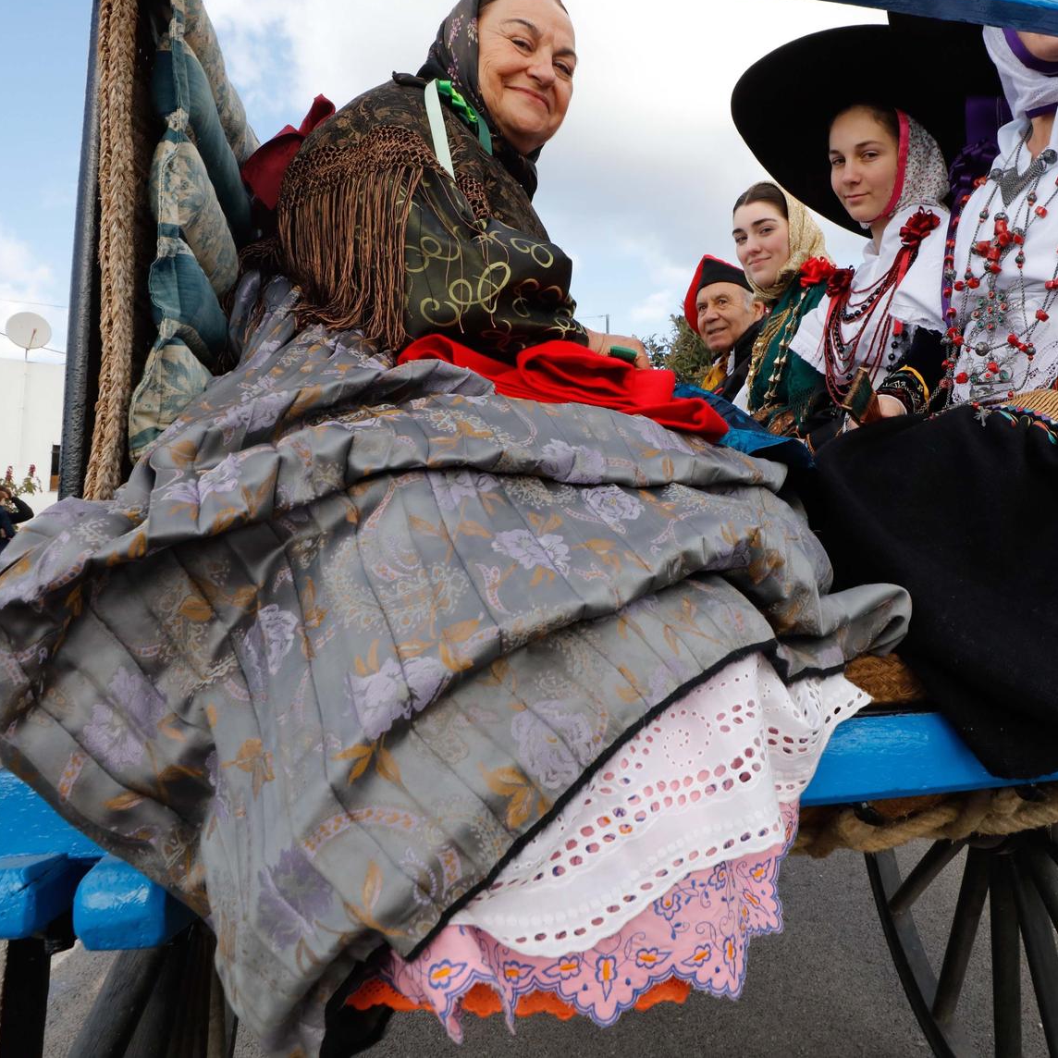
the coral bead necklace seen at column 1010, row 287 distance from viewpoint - 1.8 metres
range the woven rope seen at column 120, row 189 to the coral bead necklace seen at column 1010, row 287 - 1.2 metres
